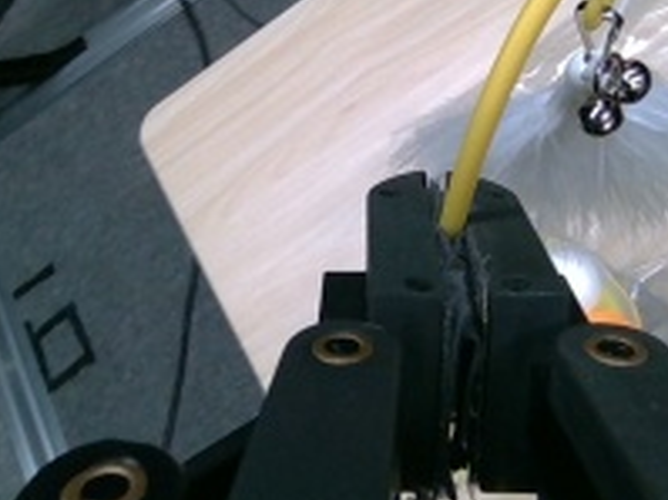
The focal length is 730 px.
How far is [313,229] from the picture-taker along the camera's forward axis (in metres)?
0.53

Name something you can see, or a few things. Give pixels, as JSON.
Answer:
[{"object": "small metal clasp", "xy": [605, 78]}, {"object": "cord", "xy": [511, 72]}]

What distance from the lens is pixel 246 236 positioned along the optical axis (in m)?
0.54

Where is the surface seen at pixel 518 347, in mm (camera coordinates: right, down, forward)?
(22, 11, 86)

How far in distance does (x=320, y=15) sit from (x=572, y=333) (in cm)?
51.3

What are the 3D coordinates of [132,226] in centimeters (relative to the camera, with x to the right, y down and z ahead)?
(-36.6, -4.5, 135.4)

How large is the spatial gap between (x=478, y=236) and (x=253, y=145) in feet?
1.52

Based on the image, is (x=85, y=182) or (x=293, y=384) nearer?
(x=293, y=384)

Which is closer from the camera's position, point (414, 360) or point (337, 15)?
point (414, 360)

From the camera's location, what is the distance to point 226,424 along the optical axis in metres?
1.23

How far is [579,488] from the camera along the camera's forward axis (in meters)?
0.07

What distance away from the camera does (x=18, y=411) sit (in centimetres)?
136.4

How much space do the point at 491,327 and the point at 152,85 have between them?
139.4cm

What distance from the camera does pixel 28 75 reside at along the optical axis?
1.44 meters

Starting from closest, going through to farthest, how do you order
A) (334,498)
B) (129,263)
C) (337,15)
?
(334,498) → (337,15) → (129,263)

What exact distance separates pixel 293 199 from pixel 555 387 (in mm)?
466

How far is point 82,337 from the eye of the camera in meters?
1.35

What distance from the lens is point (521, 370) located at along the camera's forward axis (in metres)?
0.09
